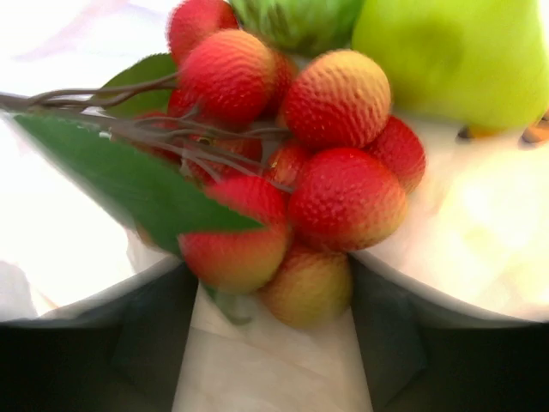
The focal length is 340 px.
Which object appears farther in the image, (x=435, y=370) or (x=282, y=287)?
(x=282, y=287)

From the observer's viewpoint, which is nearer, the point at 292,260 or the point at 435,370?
the point at 435,370

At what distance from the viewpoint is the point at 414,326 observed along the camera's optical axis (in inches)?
2.93

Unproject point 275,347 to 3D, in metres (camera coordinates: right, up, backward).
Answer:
(0.002, -0.055, -0.130)

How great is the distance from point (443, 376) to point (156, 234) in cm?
9.1

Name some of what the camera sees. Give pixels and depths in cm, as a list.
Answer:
- lime-green ball [455, 51]: 12.4 cm

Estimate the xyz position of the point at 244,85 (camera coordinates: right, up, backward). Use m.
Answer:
(-0.009, 0.041, -0.116)

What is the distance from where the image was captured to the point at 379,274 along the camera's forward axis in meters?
0.10

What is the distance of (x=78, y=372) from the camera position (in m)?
0.06

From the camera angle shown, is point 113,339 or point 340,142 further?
point 340,142

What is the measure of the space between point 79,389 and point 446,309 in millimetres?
78

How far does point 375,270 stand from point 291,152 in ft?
0.16

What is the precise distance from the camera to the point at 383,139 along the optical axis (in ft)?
0.39

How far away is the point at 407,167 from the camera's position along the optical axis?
0.12 metres

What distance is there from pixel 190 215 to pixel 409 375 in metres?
0.08

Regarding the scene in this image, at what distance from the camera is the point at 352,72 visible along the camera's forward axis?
107 mm

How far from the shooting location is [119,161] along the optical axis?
0.11 m

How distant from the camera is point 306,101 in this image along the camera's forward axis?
0.362 ft
